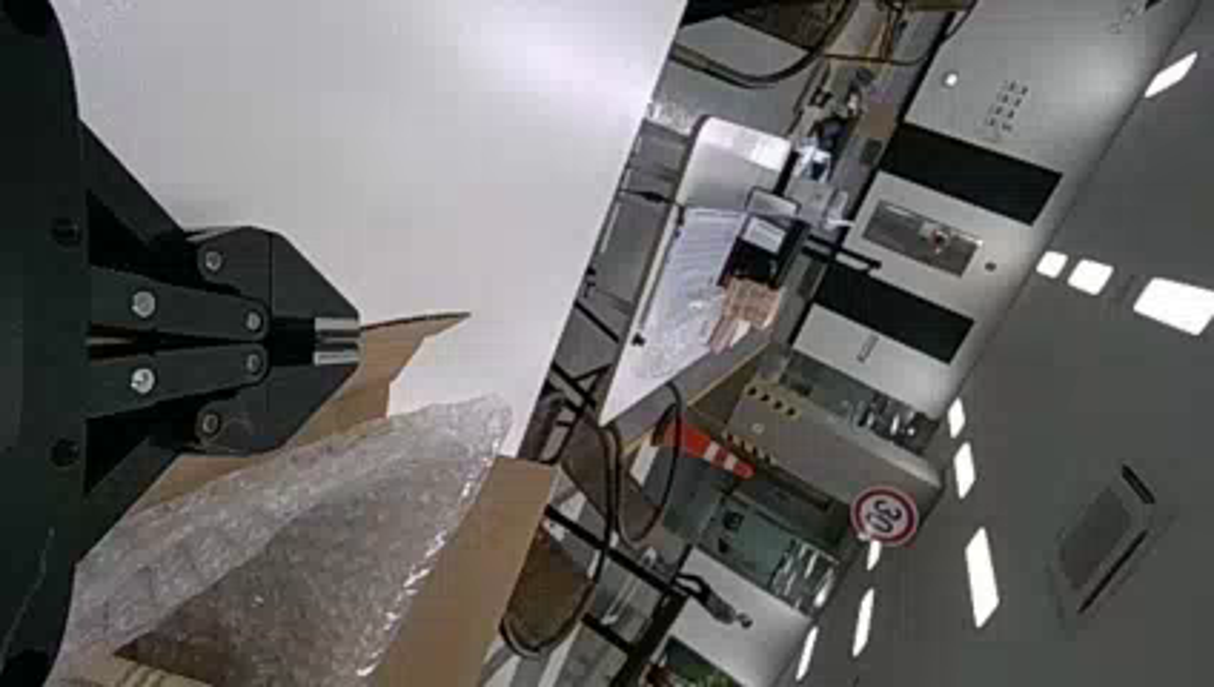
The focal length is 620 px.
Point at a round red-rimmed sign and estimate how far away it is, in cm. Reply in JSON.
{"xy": [883, 508], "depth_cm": 453.1}
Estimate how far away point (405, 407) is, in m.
0.44
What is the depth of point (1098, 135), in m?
7.97
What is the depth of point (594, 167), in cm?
49.8
